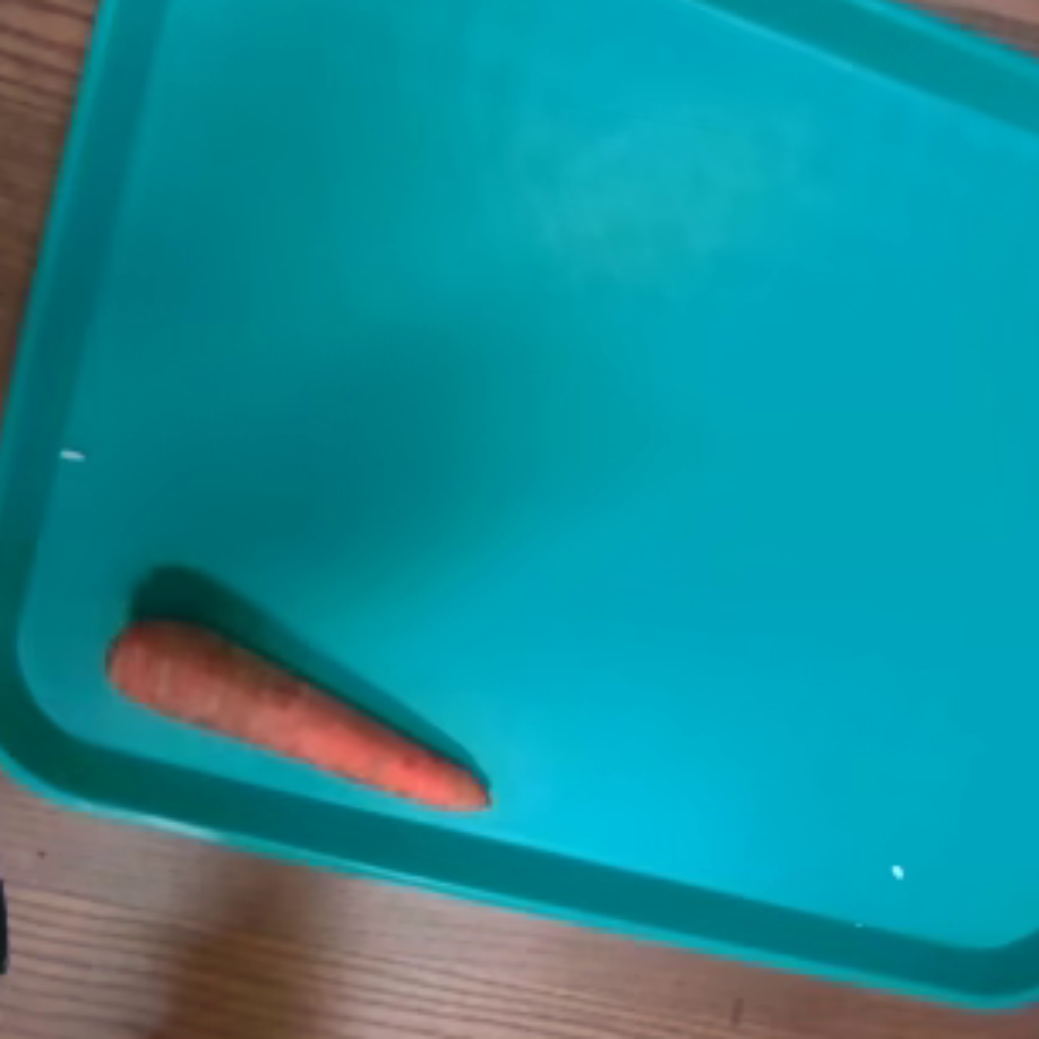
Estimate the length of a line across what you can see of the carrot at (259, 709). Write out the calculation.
Actual size ≈ 12.1 cm
Opposite edges: (119, 639), (462, 811)
Size in pixels = √((462 − 119)² + (811 − 639)²) = 384 px
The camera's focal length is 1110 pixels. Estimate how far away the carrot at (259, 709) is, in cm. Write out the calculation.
Depth = focal length × actual size ÷ size in pixels = 1110 × 12.1 ÷ 384 = 35.0 cm
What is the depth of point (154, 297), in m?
0.316
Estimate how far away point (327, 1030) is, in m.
0.391
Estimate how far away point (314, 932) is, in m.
0.380
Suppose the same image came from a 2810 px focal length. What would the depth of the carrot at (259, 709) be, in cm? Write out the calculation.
Depth = focal length × actual size ÷ size in pixels = 2810 × 12.1 ÷ 384 = 88.5 cm
